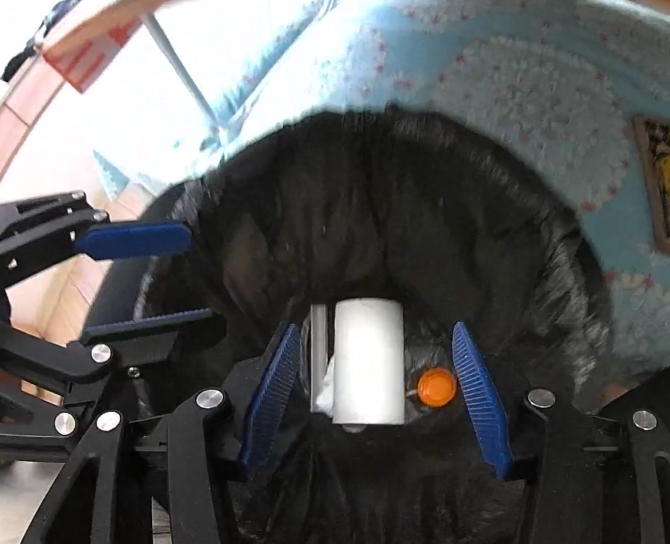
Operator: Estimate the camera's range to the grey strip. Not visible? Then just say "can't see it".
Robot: Roughly 0.313 m
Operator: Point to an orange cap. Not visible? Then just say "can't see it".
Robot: (436, 387)
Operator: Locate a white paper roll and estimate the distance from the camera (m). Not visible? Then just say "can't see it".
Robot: (369, 359), 0.274 m
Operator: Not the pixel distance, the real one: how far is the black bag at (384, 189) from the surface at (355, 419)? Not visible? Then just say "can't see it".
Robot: Roughly 0.174 m
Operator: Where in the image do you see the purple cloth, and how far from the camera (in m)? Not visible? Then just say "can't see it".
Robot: can't see it
